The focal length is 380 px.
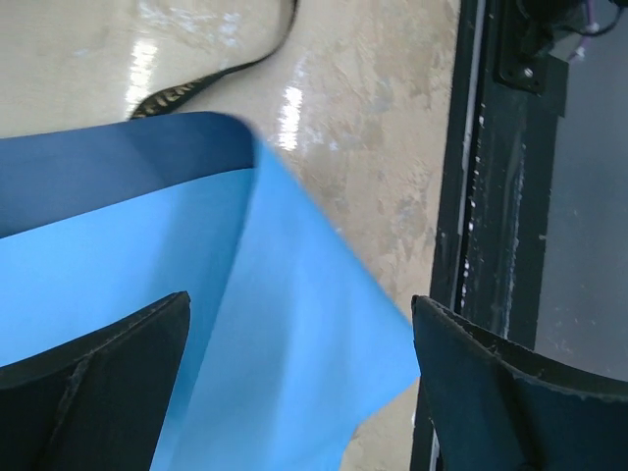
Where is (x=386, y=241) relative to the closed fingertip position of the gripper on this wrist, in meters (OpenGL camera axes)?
(0.071, 0.021, -0.216)

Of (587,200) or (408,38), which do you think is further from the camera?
(587,200)

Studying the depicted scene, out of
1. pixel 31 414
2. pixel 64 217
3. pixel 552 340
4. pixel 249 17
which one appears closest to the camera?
pixel 31 414

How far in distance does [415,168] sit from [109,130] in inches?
10.46

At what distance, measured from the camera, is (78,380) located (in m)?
0.078

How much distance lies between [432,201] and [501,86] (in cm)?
15.7

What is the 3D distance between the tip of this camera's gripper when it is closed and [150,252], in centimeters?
16.9

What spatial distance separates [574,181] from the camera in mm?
457

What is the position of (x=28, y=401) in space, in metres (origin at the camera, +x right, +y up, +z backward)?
(-0.050, -0.028, -0.065)

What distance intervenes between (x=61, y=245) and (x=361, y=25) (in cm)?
30.9

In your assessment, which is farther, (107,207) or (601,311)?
(601,311)

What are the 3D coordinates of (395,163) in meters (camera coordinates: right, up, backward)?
(0.073, 0.072, -0.367)

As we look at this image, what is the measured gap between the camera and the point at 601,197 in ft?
1.566

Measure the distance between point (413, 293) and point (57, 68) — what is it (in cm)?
34.3

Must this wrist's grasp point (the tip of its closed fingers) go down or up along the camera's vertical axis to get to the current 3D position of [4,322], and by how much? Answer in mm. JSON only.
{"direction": "down", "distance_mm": 29}

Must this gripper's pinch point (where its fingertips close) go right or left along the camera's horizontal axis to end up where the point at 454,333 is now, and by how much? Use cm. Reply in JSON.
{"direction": "right", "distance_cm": 4.4}

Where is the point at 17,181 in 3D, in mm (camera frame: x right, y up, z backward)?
(-200, 38, -250)

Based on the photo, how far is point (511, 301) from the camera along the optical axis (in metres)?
0.419

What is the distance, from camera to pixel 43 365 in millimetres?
78

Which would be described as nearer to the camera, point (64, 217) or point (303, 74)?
point (64, 217)

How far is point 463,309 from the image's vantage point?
0.399 m

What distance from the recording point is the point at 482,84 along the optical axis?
15.94 inches

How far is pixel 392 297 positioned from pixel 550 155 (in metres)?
0.262

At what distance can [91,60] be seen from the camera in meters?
0.267

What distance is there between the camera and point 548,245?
0.440 m

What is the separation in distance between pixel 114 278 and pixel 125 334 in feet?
0.626

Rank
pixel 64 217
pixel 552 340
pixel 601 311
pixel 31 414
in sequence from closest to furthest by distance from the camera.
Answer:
pixel 31 414 < pixel 64 217 < pixel 552 340 < pixel 601 311
